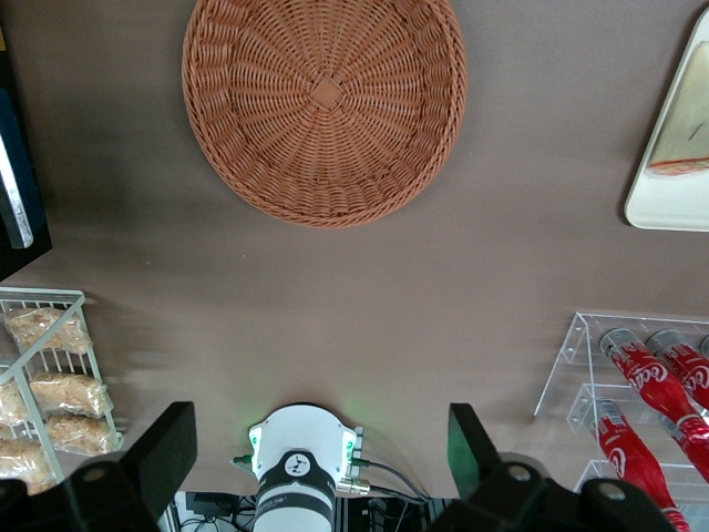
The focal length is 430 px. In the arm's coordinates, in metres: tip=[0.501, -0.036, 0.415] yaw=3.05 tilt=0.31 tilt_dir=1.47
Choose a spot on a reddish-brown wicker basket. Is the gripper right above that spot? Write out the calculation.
Reddish-brown wicker basket: pixel (326, 104)
Spot straight below the gripper: (345, 162)
Error right in the picture ≈ -0.020 m
Error up in the picture ≈ 0.066 m
Picture right, in the arm's axes = (cos(yaw), sin(yaw)) = (cos(3.05), sin(3.05)) = (-0.996, 0.091)
Picture up, in the arm's axes = (-sin(yaw), cos(yaw)) = (-0.091, -0.996)
Move = error right × picture right + error up × picture up = -0.020 × (-0.996, 0.091) + 0.066 × (-0.091, -0.996) = (0.014, -0.068) m
Goal = tip + move = (0.501, -0.036) + (0.014, -0.068) = (0.515, -0.104) m
Distance to move = √(0.014² + (-0.068)²) = 0.069 m
Lined up (within 0.02 m)? 0.069 ≥ 0.02, so no
